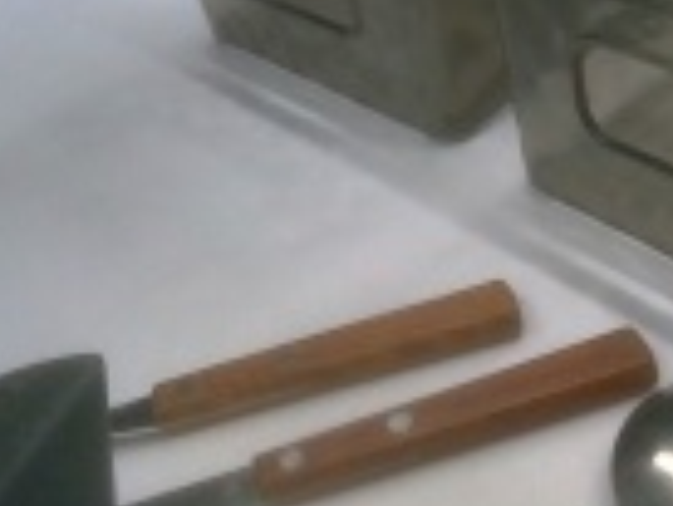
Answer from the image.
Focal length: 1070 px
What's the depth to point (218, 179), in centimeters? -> 37.0 cm.
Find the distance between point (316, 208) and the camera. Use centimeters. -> 34.2 cm.
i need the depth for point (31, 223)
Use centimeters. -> 37.7 cm.
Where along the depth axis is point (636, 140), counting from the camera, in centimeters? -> 31.6 cm.
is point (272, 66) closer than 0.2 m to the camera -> No.
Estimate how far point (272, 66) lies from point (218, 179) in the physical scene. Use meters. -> 0.069 m.
